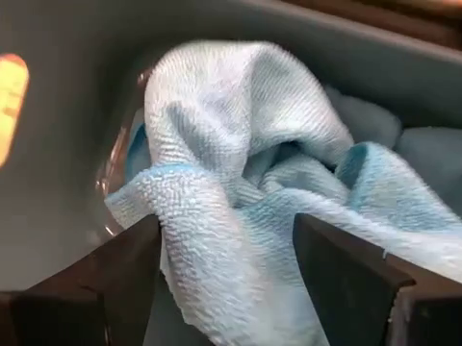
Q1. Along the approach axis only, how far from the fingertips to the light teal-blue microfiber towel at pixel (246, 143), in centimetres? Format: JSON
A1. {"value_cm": 2.9}

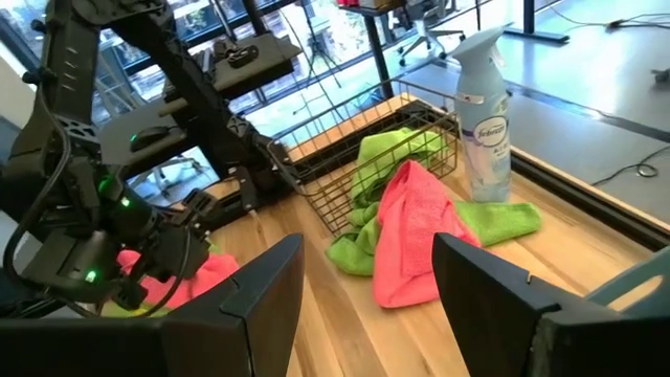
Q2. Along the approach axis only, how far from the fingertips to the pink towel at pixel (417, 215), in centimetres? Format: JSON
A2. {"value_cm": 30.0}

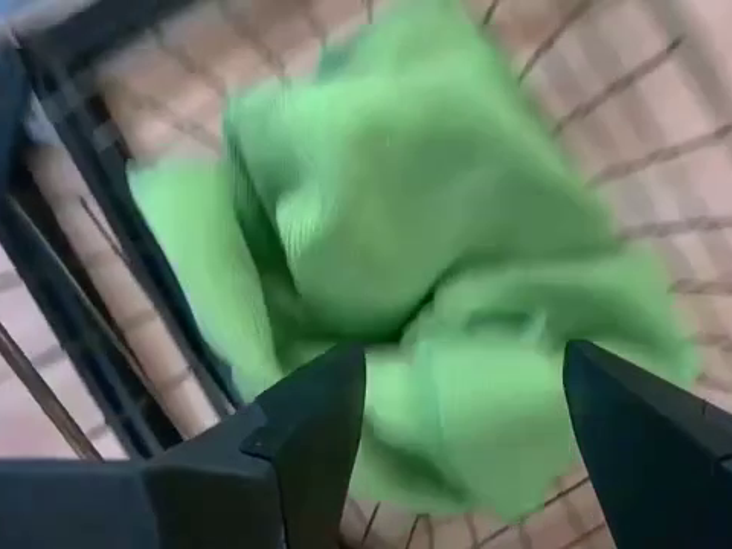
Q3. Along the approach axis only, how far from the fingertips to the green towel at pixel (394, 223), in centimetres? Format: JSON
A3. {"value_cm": 7.0}

